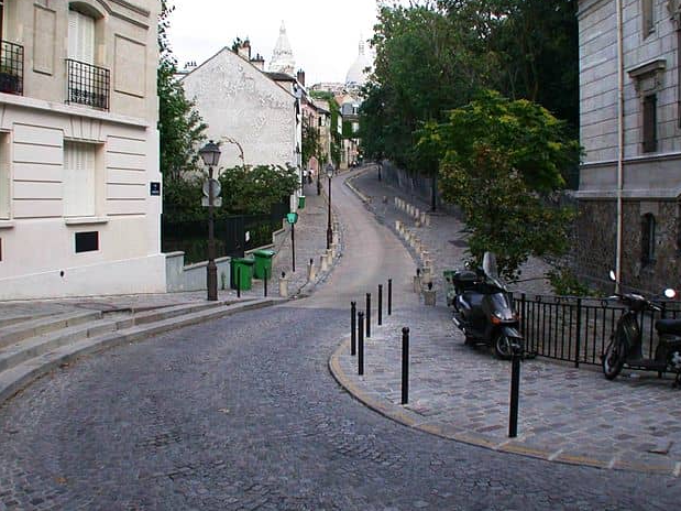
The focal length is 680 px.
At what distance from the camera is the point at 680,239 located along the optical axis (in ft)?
51.3

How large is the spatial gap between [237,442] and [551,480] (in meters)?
2.81

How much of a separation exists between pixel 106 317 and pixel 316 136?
54.6 m

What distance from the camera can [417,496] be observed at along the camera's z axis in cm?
517

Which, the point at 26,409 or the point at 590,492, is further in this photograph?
the point at 26,409

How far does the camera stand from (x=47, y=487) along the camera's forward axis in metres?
5.37

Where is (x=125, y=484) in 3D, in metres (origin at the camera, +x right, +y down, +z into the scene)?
(-1.68, 1.78, 5.42)

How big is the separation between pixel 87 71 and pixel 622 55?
45.2 ft

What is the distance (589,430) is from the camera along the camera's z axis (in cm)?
661

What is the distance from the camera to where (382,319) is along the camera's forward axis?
15188mm

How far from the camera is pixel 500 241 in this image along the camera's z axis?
13388 millimetres

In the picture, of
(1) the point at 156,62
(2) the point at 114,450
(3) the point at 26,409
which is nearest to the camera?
(2) the point at 114,450

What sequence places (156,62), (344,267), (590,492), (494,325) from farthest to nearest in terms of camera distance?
(344,267) > (156,62) > (494,325) > (590,492)

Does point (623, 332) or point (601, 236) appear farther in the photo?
point (601, 236)

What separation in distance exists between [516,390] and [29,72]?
1220 centimetres

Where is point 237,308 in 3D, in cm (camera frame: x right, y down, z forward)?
(-257, 132, 1697)

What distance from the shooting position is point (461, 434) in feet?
21.6

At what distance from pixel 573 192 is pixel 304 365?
611 inches

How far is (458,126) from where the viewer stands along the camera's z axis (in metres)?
16.9

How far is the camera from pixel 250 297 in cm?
1948

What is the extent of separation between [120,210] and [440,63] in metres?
23.9

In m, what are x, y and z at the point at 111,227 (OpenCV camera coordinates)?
(-5.56, -0.69, 16.55)

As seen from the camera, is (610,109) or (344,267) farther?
(344,267)
